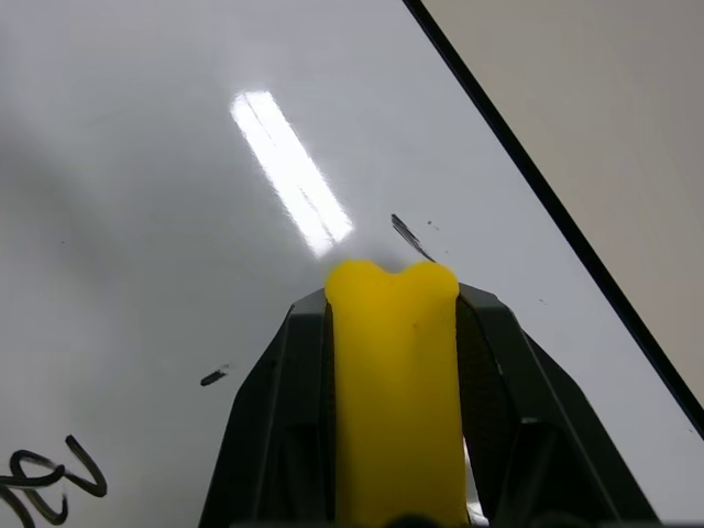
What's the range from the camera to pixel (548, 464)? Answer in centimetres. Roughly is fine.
approx. 6 centimeters
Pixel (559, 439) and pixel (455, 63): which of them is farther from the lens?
pixel (455, 63)
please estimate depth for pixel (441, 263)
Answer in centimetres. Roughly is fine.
approx. 12 centimeters
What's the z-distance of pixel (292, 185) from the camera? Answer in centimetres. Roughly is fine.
approx. 12 centimeters
